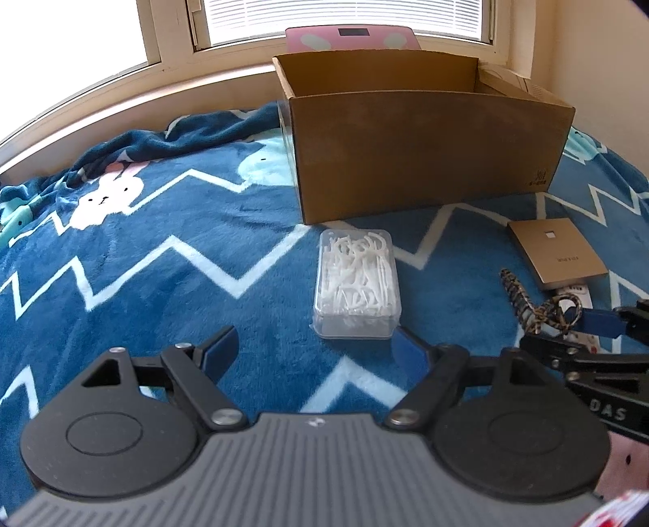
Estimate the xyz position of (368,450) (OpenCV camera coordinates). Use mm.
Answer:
(10, 38, 50)

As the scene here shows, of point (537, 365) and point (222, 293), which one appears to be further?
point (222, 293)

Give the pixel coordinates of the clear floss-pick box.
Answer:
[357, 281]

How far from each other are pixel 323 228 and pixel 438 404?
0.760 feet

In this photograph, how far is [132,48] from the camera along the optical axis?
1.459 feet

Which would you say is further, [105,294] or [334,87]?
[334,87]

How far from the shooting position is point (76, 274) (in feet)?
0.883

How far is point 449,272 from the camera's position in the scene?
0.237 metres

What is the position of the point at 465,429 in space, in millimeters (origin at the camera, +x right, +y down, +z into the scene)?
(32, 37, 52)

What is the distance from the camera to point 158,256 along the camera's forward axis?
27.8 cm

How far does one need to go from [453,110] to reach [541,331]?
19.2 centimetres

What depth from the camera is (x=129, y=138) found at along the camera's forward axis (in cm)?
44.9

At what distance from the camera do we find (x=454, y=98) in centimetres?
21.0

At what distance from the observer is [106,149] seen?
0.447m

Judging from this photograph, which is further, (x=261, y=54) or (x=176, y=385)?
(x=261, y=54)

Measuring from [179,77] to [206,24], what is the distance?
12.6 cm

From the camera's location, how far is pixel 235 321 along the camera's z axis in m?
0.220

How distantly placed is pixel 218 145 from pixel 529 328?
1.609 ft
